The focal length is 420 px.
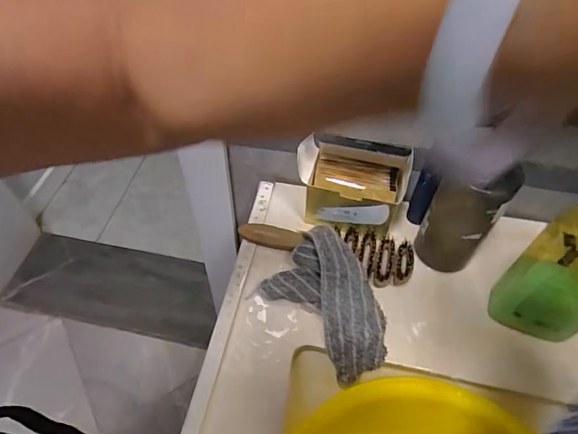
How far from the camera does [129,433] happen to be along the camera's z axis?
1.148 meters

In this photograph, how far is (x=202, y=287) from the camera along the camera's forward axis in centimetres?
133.0

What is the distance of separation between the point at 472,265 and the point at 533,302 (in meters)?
0.104

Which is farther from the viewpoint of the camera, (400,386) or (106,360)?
(106,360)

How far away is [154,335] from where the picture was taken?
125.2 cm

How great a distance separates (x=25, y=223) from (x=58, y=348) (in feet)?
1.356

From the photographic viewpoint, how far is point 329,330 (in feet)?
1.517

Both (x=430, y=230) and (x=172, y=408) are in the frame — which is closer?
(x=430, y=230)

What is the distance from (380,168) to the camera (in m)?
0.531

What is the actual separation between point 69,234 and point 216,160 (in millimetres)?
608

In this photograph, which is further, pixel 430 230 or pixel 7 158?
pixel 430 230

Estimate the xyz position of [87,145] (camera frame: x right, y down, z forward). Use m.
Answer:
(-0.101, -0.036, 0.204)

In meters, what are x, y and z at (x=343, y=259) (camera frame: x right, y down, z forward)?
(0.061, 0.048, 0.482)

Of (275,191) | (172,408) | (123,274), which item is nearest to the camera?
(275,191)

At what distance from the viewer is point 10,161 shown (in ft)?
0.625

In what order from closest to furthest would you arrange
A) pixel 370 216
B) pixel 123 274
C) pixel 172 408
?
pixel 370 216
pixel 172 408
pixel 123 274

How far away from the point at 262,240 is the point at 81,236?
3.679ft

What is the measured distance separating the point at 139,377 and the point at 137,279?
0.977 ft

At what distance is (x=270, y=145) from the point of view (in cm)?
57.0

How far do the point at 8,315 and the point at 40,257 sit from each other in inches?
7.67

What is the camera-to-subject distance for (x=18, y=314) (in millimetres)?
1268

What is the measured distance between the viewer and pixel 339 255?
484mm

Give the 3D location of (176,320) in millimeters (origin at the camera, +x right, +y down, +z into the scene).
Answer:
(-345, 314, 1269)
